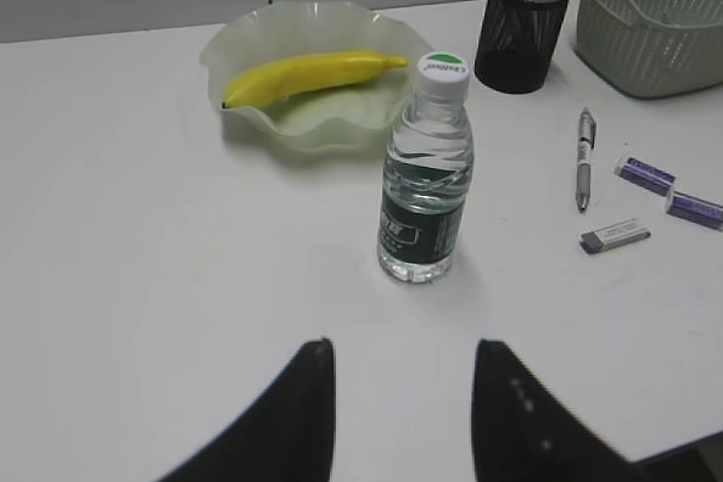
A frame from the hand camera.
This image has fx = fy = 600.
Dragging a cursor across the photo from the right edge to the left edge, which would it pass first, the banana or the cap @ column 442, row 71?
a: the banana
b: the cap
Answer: b: the cap
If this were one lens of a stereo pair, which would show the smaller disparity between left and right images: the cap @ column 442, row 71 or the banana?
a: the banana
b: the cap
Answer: a: the banana
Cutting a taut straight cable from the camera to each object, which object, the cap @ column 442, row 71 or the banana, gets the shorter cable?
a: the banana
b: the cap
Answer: b: the cap
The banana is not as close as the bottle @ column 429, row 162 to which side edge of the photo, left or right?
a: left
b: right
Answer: b: right
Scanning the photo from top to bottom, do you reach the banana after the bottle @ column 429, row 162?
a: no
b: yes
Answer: a: no
